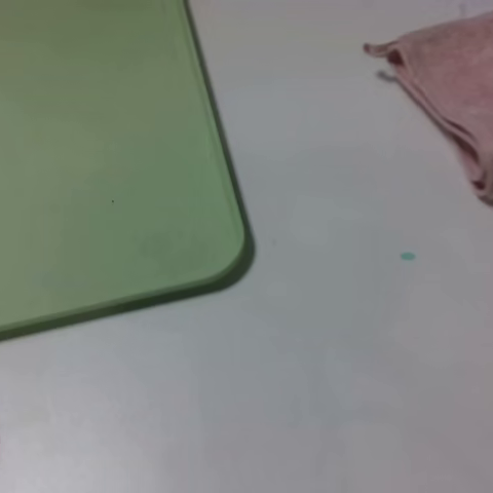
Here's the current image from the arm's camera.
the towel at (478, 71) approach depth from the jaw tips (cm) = 37
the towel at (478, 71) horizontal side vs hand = right
